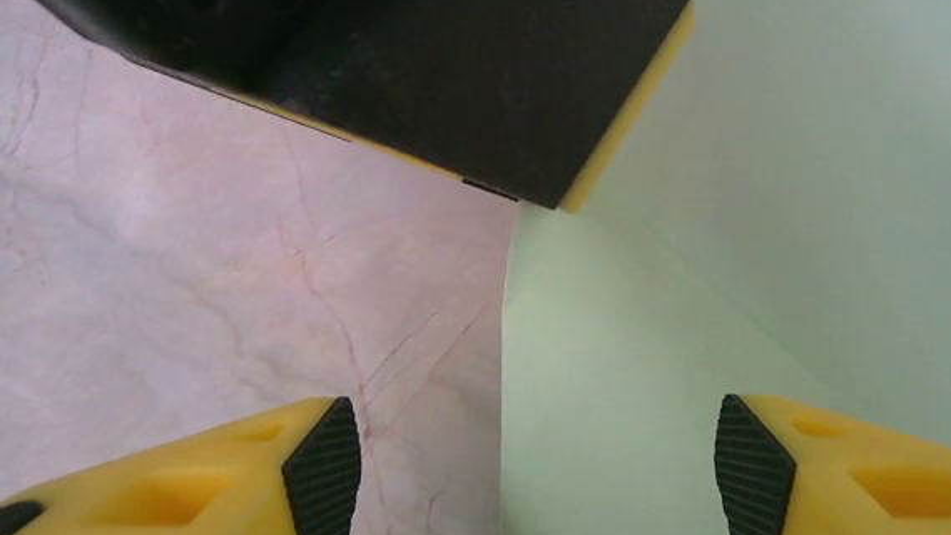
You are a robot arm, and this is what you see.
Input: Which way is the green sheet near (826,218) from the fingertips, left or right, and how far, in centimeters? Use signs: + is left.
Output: -7.5
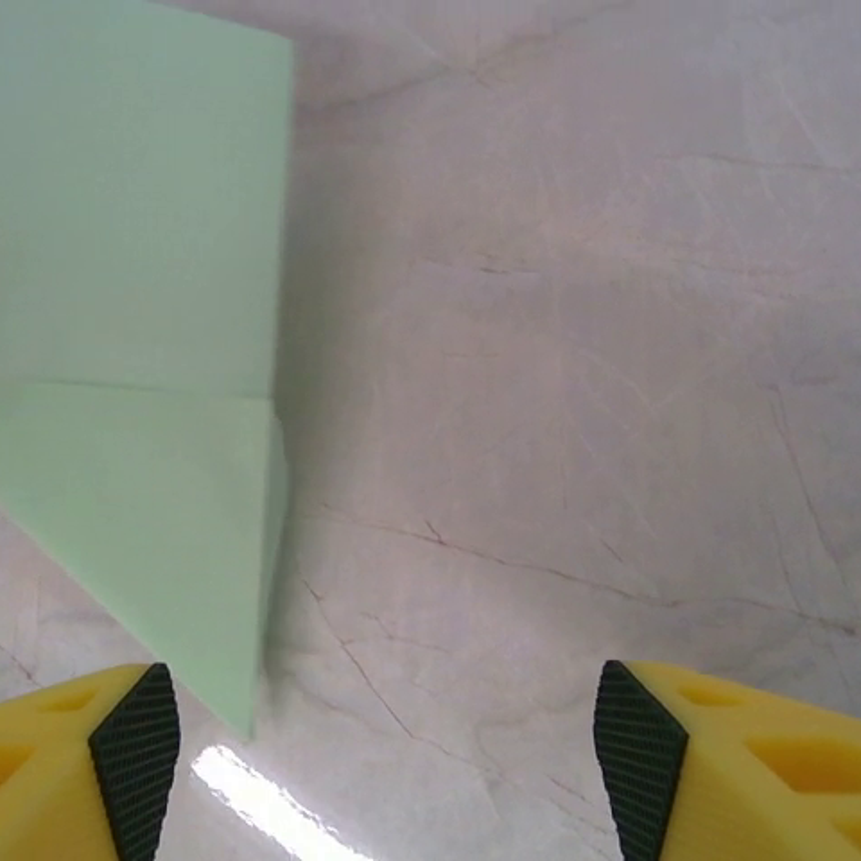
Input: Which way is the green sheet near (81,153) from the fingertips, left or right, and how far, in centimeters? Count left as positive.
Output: 7.8
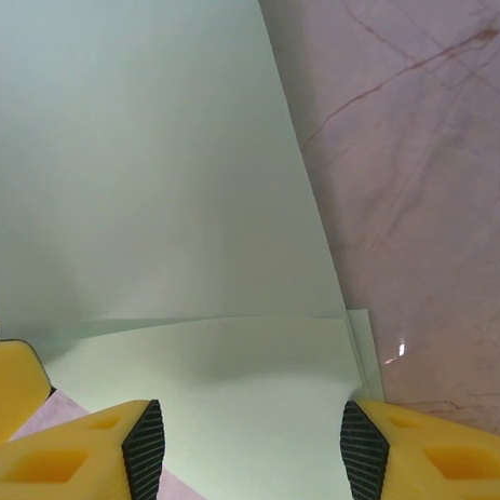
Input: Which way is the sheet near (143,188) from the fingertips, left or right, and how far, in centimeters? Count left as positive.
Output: 2.6
